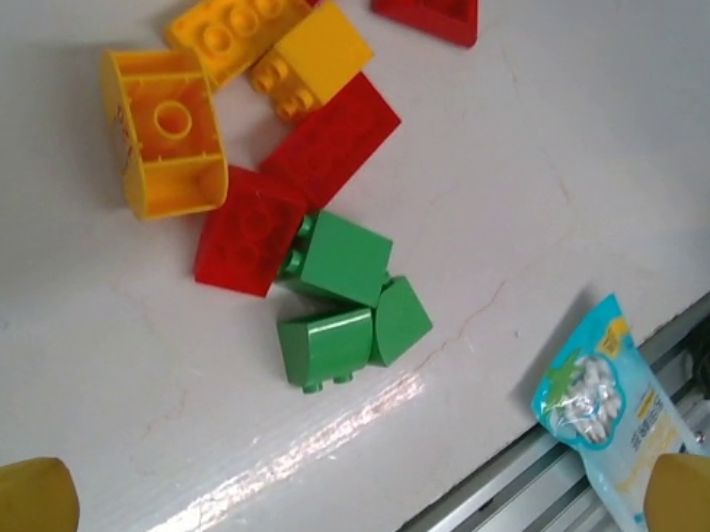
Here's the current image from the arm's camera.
Query: Taking the small green plastic brick at (325, 348) as the starting point, is the red lego at (328, 147) up or down in the frame?
Options: down | up
Result: up
Query: Hey, quick question: would the small green plastic brick at (325, 348) be narrow enough for the gripper if the fingers open to 0.02 meters?
Options: Yes | No
Result: No
Query: Is the width of the red lego at (328, 147) too great for fingers that open to 0.02 meters?
Options: No | Yes
Result: Yes
